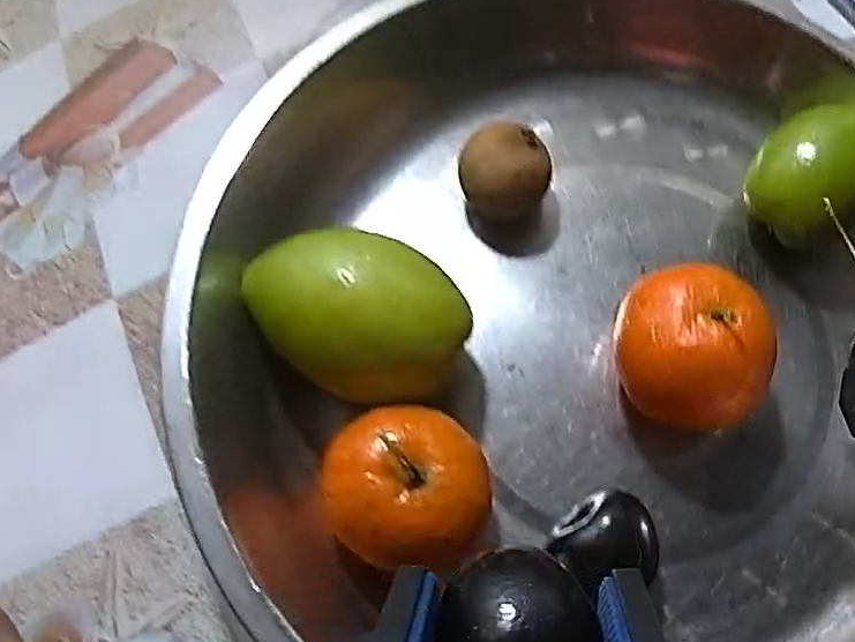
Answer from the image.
Prompt: Would a student be correct in claiming the camera is closer to the small round brown fruit at (x=507, y=169) than to the dark cherry at (x=519, y=627)?
Response: No

Prompt: Taking image rows numbered from the top, is the row of the dark cherry at (x=519, y=627) minus the row of the small round brown fruit at (x=507, y=169) positive or negative?
Response: Positive

Prompt: In a Cartesian frame with y pointing up over the image, would subtracting the y of the small round brown fruit at (x=507, y=169) from the y of the dark cherry at (x=519, y=627) give a positive or negative number?
Response: Negative

